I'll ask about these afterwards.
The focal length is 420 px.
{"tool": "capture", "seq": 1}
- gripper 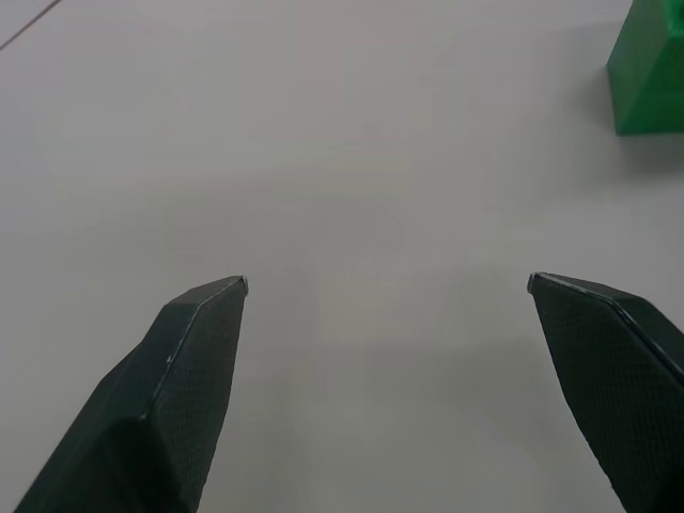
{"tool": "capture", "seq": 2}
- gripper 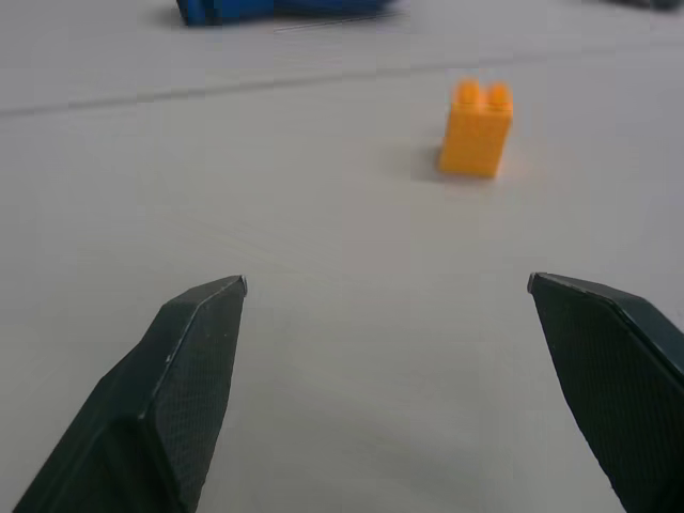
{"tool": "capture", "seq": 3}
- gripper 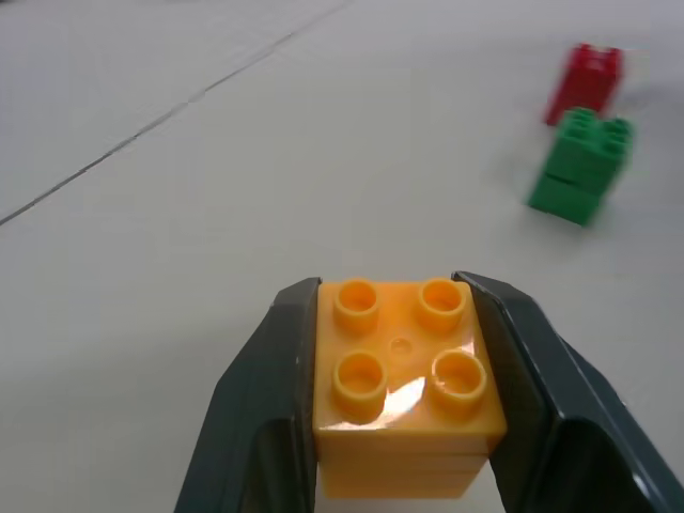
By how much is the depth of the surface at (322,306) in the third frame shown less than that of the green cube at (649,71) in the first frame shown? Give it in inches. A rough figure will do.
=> 1 inch
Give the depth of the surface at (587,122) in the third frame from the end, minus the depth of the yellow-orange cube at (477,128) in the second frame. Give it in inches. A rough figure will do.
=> -3 inches
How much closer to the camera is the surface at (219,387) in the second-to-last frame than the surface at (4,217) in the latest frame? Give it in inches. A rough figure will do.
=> 4 inches
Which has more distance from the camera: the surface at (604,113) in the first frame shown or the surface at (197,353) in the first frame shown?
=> The surface at (604,113) in the first frame shown
